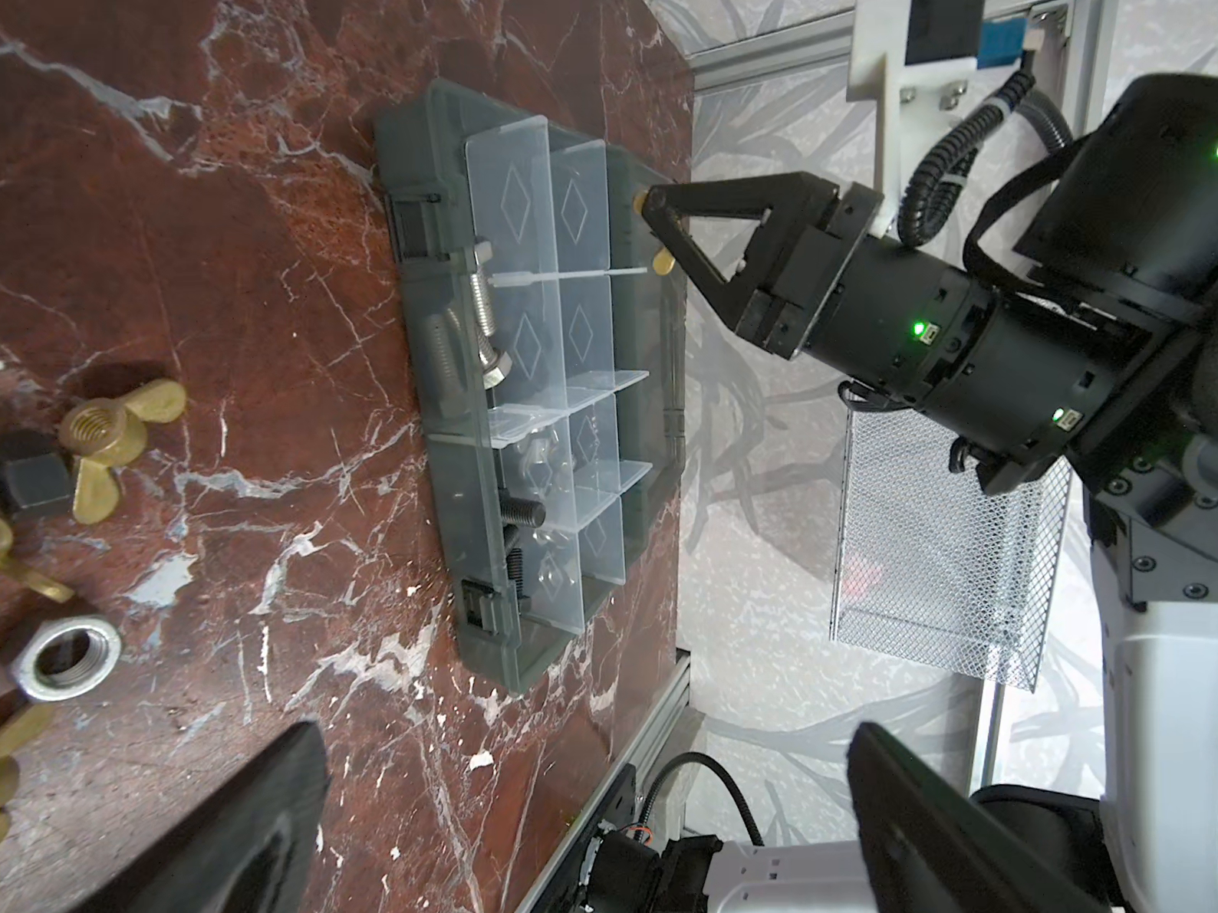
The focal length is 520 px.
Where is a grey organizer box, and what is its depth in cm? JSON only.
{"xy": [520, 429], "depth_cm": 27.4}
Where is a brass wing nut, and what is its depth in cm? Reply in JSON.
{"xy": [100, 429], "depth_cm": 15.7}
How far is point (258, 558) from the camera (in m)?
0.21
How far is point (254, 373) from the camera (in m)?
0.21
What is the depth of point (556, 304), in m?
0.29
